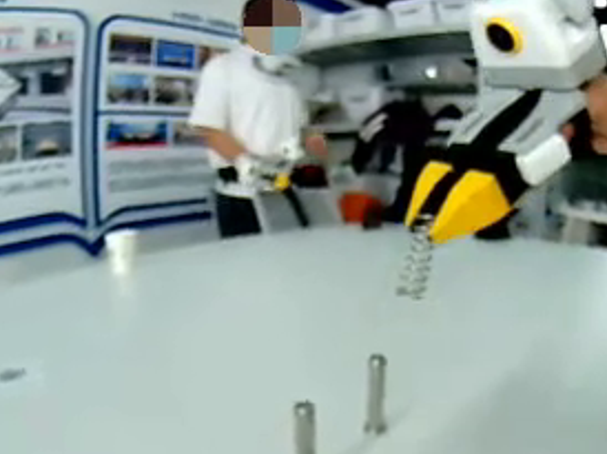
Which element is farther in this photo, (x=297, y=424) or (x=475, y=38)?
(x=475, y=38)

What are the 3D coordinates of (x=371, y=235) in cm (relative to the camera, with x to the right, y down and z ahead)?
(20.8, 2.6, 145.0)

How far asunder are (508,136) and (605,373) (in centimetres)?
29.3

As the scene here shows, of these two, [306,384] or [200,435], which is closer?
[200,435]

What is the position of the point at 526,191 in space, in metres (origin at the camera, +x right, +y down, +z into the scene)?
(0.128, -0.026, 0.254)

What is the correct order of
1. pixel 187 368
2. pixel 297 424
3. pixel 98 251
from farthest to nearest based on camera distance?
pixel 98 251 → pixel 187 368 → pixel 297 424

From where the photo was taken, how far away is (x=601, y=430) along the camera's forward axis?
0.289 meters

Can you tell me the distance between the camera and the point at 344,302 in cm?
67.0

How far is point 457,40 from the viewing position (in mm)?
2468

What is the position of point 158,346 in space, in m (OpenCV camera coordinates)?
(-0.167, 0.128, 0.503)

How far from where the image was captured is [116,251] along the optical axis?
0.977 metres

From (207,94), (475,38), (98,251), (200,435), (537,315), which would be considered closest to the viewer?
(475,38)

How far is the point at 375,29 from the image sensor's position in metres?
2.645

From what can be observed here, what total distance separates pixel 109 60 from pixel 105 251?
100.6cm

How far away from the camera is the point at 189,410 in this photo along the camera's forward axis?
0.351 m

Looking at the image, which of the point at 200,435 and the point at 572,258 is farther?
the point at 572,258

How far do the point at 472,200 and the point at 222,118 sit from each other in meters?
1.479

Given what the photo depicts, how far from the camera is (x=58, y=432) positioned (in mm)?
311

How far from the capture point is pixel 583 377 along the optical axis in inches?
15.32

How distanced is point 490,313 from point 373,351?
23.2cm

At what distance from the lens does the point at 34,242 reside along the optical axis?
2.008 meters

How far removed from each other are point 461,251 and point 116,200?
72.81 inches

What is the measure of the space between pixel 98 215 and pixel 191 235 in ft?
2.081
